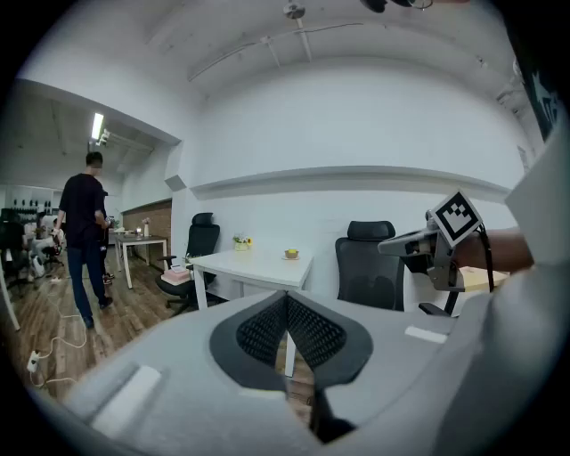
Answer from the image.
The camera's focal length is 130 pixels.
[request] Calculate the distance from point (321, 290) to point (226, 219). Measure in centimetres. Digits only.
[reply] 125.8
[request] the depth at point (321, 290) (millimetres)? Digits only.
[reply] 1137
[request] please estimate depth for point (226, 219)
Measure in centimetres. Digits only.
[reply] 147.6
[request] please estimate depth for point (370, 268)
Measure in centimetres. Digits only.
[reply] 80.6
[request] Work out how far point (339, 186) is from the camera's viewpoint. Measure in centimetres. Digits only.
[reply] 109.6
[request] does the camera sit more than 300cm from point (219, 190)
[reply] No
